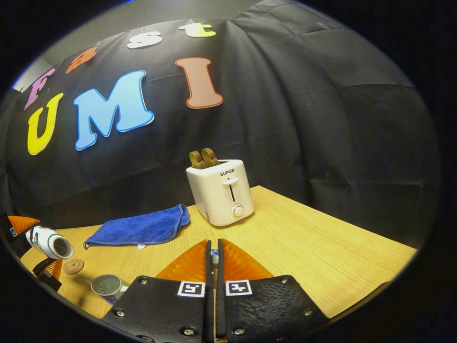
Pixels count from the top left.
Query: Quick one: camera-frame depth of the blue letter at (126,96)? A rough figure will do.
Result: 471 mm
